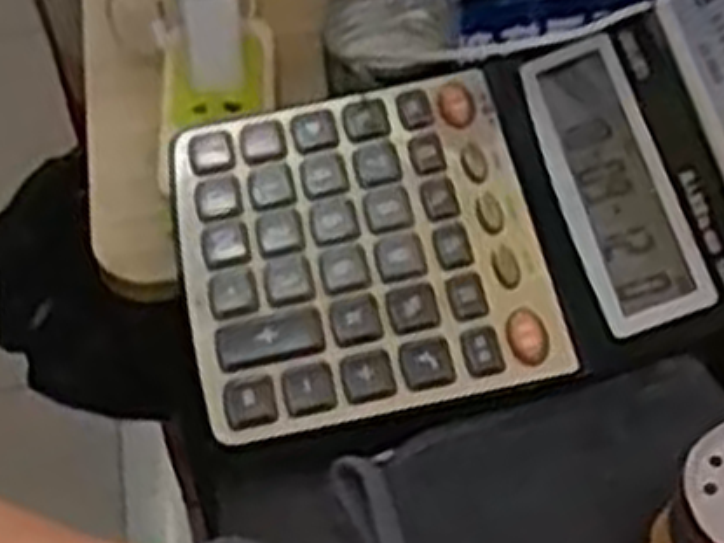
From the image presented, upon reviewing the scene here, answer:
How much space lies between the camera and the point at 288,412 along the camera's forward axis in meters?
0.489

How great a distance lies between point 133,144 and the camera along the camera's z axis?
0.686 meters

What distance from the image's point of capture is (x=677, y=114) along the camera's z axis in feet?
1.744

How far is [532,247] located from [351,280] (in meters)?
0.069

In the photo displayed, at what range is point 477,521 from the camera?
1.518 feet

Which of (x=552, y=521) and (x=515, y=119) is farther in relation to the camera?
(x=515, y=119)

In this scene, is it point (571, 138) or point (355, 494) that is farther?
point (571, 138)

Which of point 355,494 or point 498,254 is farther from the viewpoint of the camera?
point 498,254

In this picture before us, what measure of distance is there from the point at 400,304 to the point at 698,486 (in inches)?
6.28

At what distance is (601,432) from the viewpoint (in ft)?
1.523

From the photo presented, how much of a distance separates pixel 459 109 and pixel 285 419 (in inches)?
6.12

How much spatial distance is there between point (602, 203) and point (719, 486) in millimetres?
165

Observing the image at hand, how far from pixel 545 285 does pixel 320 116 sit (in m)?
0.125

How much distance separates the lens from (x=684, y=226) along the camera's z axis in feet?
1.646

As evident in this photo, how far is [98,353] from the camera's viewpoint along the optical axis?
0.889 metres

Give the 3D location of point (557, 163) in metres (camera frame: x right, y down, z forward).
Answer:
(0.075, -0.042, 0.538)

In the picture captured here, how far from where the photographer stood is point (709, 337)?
0.475 m

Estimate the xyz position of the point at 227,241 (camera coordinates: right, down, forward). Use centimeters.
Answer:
(-5.2, -1.1, 53.9)

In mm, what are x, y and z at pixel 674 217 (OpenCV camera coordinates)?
(113, -19, 505)

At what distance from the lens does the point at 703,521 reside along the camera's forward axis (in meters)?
0.376
